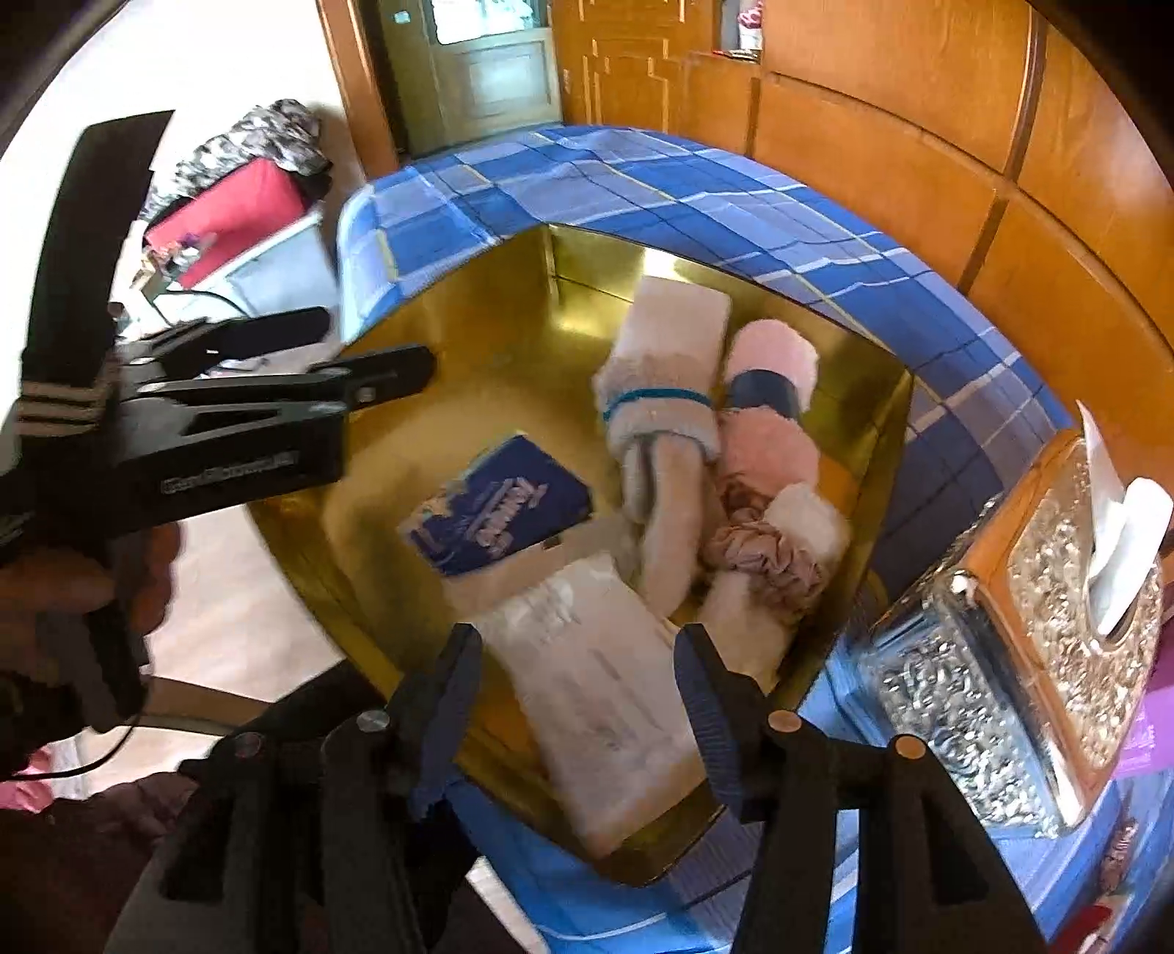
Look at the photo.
Estimate the distance from the camera to the gold metal tray. Reply in plain English. -> The estimated depth of the gold metal tray from the camera is 27.5 cm.
Please estimate the real-world length of the dark blue packet, taking its longest visible dimension. Reply in plain English. -> The longest side of the dark blue packet is approximately 7.3 cm.
The white plastic-wrapped pack and the dark blue packet: which of them is farther from the lens? Reply in plain English. -> Comparing the dark blue packet and the white plastic-wrapped pack, the more distant object is the dark blue packet.
